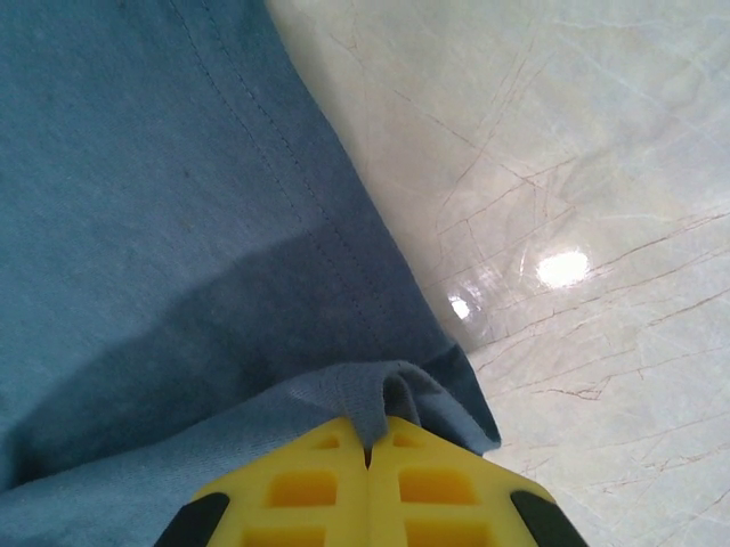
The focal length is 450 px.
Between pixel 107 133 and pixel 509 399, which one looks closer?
pixel 107 133

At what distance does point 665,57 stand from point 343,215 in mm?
83

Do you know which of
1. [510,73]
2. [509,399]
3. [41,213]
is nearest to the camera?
[510,73]

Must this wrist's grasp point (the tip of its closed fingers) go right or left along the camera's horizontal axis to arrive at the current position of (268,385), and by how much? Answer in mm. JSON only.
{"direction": "left", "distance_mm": 31}

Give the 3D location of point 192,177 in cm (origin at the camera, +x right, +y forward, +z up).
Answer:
(-4.4, 11.8, 2.6)

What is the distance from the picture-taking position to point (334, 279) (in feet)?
0.42

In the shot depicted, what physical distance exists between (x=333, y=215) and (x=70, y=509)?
14.7 cm

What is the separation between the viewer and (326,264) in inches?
5.00

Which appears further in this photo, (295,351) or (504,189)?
(295,351)

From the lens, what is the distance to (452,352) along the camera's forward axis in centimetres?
13.6

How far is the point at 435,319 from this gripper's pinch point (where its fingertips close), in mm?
49

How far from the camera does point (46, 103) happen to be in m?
0.11

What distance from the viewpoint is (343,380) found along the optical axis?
3.45 inches

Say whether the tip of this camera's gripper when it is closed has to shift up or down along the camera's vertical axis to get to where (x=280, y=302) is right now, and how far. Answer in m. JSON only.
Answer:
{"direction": "up", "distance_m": 0.027}

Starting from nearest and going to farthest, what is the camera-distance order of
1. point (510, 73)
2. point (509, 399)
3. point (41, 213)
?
point (510, 73), point (41, 213), point (509, 399)

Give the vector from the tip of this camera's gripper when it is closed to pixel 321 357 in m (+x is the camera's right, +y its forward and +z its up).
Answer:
(-0.013, 0.045, 0.010)

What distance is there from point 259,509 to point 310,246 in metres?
0.08

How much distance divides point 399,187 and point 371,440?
65 millimetres

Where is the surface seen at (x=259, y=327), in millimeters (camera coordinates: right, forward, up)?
(-31, 137, -16)

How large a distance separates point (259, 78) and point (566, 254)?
0.09 meters

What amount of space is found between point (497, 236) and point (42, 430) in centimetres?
16.9

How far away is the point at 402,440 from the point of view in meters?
0.08

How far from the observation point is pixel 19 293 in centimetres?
13.5

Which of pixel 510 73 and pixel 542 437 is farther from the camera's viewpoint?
pixel 542 437

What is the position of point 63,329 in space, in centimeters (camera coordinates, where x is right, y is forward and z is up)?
(-9.4, 14.1, -1.7)

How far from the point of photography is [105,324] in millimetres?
139

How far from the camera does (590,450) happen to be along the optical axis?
0.16 meters
